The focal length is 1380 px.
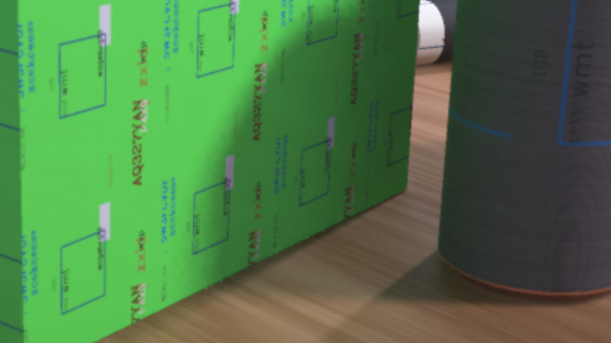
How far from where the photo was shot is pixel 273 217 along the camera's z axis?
0.46 meters

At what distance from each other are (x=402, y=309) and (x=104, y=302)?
0.09 m

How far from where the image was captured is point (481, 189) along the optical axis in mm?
431

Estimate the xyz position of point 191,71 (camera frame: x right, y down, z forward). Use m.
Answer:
(-0.033, -0.029, 0.402)

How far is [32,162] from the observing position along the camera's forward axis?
35.7cm

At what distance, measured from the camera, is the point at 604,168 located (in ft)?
1.38

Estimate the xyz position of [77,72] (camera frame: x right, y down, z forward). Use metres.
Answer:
(-0.060, -0.026, 0.363)

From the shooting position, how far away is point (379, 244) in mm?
476

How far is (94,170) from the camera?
1.237 ft

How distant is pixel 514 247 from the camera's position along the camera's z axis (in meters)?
0.43

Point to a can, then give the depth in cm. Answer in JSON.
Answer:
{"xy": [554, 90], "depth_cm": 41.0}

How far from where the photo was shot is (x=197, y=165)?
415 millimetres
